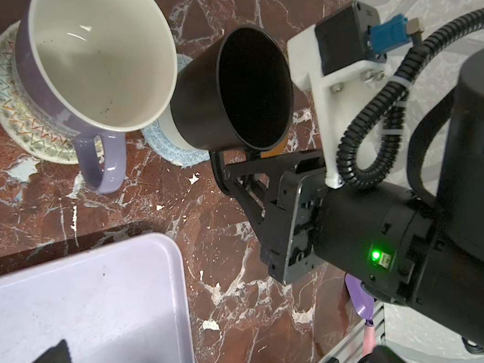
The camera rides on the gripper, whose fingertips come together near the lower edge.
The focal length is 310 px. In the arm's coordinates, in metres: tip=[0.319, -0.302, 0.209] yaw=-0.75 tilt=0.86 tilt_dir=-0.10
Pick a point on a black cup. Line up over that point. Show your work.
Black cup: at (239, 85)
Where the gripper would land: (51, 264)
Gap right in the image ≈ 0.150 m
Gap up in the image ≈ 0.144 m
Image right, in the arm's axes = (cos(yaw), sin(yaw)) = (cos(-0.75), sin(-0.75)) = (0.732, -0.682)
Image up, in the arm's axes = (-sin(yaw), cos(yaw)) = (0.682, 0.732)
Move = gap right * image right + gap up * image up = 0.150 * (0.732, -0.682) + 0.144 * (0.682, 0.732) = (0.208, 0.003) m
New position = tip + move = (0.319, -0.302) + (0.208, 0.003) = (0.527, -0.299) m
Length of the move = sqrt(0.208^2 + 0.003^2) = 0.208 m
Already lined up (within 0.02 m)? 0.208 >= 0.02, so no
